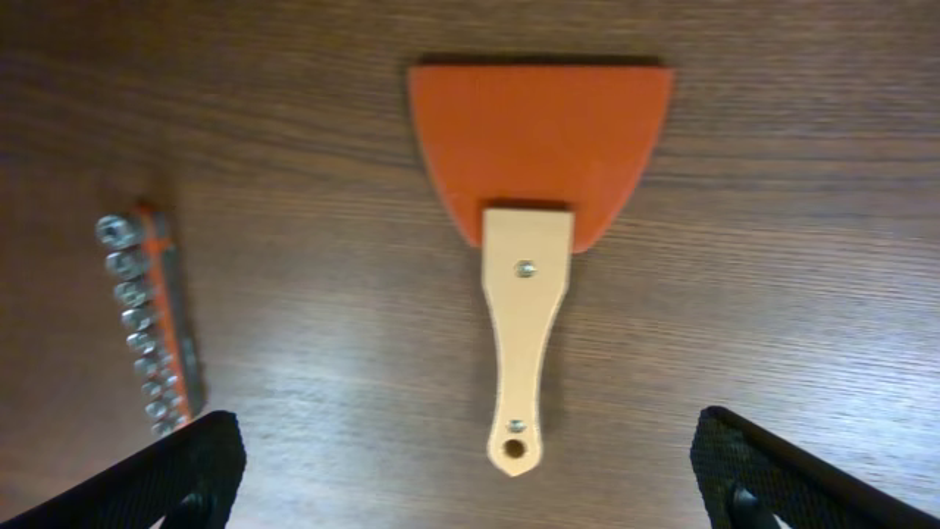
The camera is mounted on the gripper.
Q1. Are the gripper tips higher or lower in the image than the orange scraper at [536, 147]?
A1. Lower.

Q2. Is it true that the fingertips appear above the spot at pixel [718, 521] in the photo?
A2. Yes.

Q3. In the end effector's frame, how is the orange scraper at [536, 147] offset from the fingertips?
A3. Right 2.6 cm, up 3.2 cm, forward 11.4 cm.

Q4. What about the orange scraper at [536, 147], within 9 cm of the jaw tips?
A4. No.

